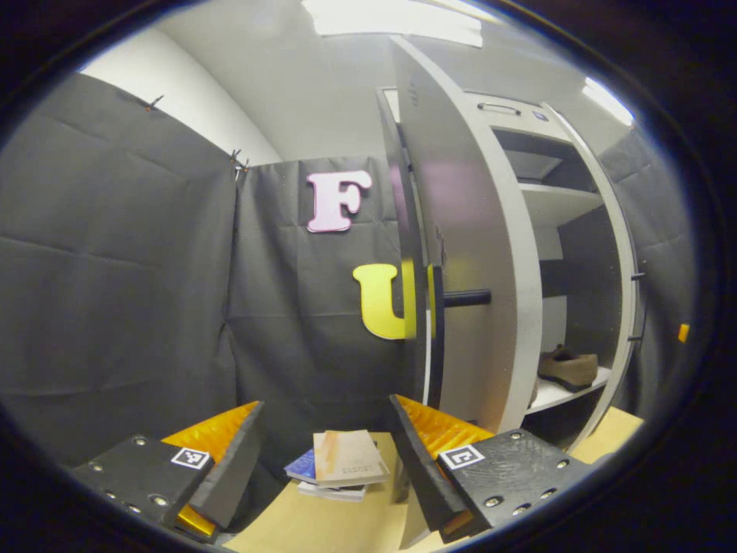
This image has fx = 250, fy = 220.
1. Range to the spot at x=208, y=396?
The spot at x=208, y=396 lies at roughly 65.9 centimetres from the camera.
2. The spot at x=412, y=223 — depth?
The spot at x=412, y=223 has a depth from the camera of 38.7 centimetres.
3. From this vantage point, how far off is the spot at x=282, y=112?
The depth of the spot at x=282, y=112 is 198.7 centimetres.
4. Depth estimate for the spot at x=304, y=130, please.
The distance from the camera to the spot at x=304, y=130 is 236.4 centimetres.
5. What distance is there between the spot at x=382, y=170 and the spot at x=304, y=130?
distance from the spot at x=382, y=170 to the spot at x=304, y=130 is roughly 195.5 centimetres
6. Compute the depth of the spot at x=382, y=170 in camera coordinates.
From the lens, the spot at x=382, y=170 is about 117.8 centimetres away.
